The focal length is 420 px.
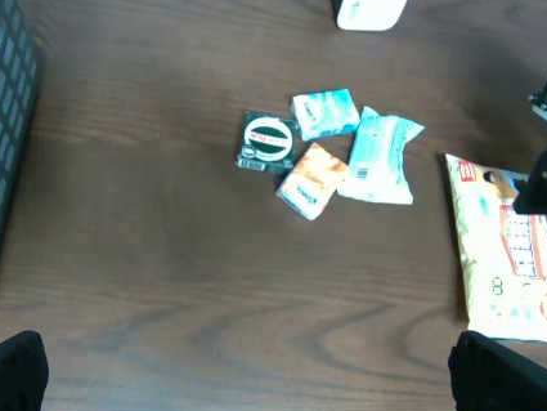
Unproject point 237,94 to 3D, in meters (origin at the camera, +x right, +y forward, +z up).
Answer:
(-0.046, 0.521, 0.138)

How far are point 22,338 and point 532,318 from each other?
51.5 centimetres

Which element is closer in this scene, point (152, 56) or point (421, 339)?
point (421, 339)

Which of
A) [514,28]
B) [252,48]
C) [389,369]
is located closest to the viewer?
[389,369]

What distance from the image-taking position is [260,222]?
0.47 metres

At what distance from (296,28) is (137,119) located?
0.837 feet

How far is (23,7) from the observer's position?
50.5 cm

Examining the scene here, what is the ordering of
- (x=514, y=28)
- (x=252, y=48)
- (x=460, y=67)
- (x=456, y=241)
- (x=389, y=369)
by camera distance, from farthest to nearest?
(x=514, y=28)
(x=460, y=67)
(x=252, y=48)
(x=456, y=241)
(x=389, y=369)

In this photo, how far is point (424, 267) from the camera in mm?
491

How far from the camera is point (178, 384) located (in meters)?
0.40

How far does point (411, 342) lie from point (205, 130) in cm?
33.1

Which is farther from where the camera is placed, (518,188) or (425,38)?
(425,38)

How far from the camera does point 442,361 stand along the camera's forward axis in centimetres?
45.7

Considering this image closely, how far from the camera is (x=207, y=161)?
1.582ft

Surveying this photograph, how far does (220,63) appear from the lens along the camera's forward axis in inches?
20.95

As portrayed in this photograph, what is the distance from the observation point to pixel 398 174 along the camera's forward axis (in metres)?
0.48

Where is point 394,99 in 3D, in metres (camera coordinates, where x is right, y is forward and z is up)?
(0.159, 0.566, 0.140)

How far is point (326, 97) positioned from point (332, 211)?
0.453ft

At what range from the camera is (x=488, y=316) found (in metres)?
0.46

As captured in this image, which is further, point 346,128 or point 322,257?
point 346,128

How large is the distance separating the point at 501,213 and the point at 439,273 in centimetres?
10.2

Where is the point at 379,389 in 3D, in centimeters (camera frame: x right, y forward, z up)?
(10.7, 43.3, -18.9)

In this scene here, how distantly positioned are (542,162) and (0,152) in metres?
0.50
